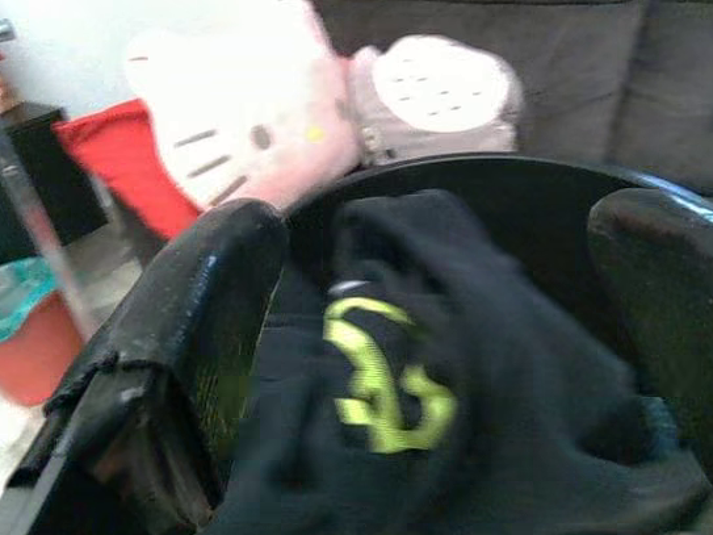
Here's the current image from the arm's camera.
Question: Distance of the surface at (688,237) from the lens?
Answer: About 7.6 centimetres.

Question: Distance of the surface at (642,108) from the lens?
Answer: About 92.0 centimetres.

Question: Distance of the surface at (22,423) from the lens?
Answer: About 127.1 centimetres.

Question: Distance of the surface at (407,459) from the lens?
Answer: About 16.2 centimetres.

